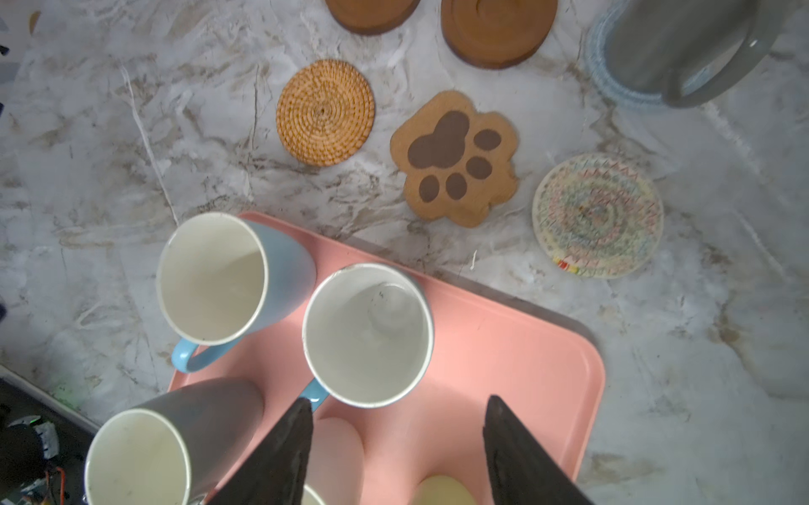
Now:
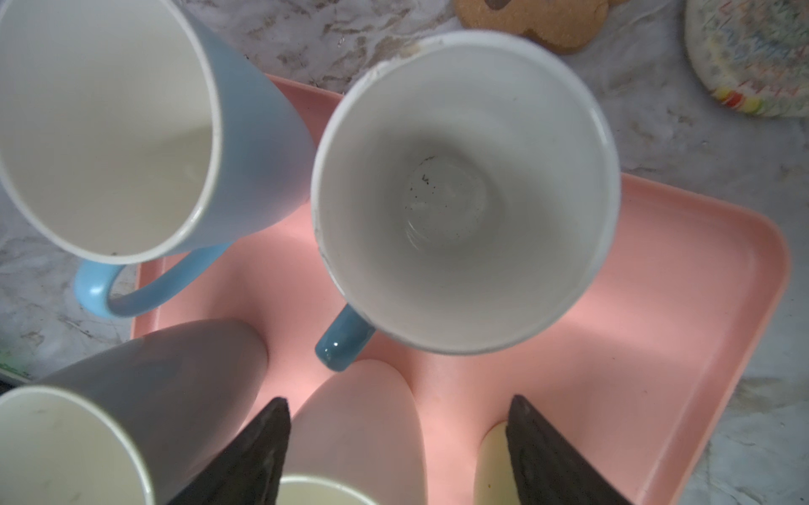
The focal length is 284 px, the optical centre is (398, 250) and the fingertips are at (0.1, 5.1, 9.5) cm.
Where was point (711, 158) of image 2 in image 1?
[558, 297]
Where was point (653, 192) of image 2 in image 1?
[520, 316]
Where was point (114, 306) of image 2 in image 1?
[188, 365]
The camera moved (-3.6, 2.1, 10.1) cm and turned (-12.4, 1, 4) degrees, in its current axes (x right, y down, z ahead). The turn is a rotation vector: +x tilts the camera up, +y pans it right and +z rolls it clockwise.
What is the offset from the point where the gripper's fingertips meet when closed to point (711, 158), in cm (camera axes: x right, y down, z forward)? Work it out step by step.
In image 1: (558, 297)
Lens distortion: small
Without the rotation = (558, 297) rotated by (12.4, -1, -4) degrees = (551, 224)
Parallax in x = 551 - 711 = -160 px
Pixels from centre = 551 - 398 = 153 px
Depth = (focal length · move right - pixels from centre · move ahead) / parallax = (284 · (-3.6) - 153 · 10.1) / (-160) = (-1022.4 - 1545.3) / (-160) = -2567.7 / (-160) = 16.0 cm
Right of the camera ≈ 17.7 cm
Down from the camera ≈ -4.9 cm
Offset = (right, down, depth) - fingertips = (17.7, -4.9, 16.0) - (0.1, 5.1, 9.5) = (17.6, -10.0, 6.5) cm
If I closed now, would that point be between the fingertips? no
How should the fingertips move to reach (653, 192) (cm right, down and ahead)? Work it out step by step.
In image 1: (520, 316)
Lens distortion: small
Without the rotation = (520, 316) rotated by (12.4, -1, -4) degrees = (514, 245)
Parallax in x = 514 - 653 = -139 px
Pixels from centre = 514 - 398 = 116 px
Depth = (focal length · move right - pixels from centre · move ahead) / parallax = (284 · (-3.6) - 116 · 10.1) / (-139) = (-1022.4 - 1171.6) / (-139) = -2194 / (-139) = 15.8 cm
Right of the camera ≈ 14.2 cm
Down from the camera ≈ -3.0 cm
Offset = (right, down, depth) - fingertips = (14.2, -3.0, 15.8) - (0.1, 5.1, 9.5) = (14.1, -8.1, 6.3) cm
If I closed now, would that point be between the fingertips? no
